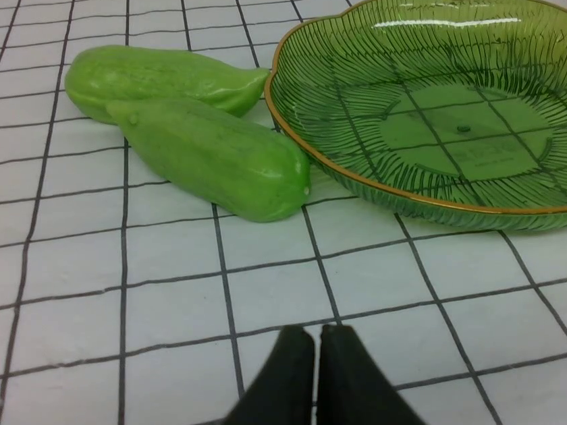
<question>Camera distance of pixel (412,358), in mm?</question>
<answer>270 mm</answer>
<question>Camera distance of pixel (398,116), in mm?</question>
<answer>400 mm</answer>
<question>Camera distance of pixel (81,86), in mm?</question>
<answer>385 mm</answer>
<question>Camera distance of pixel (324,235), in mm?</question>
<answer>325 mm</answer>
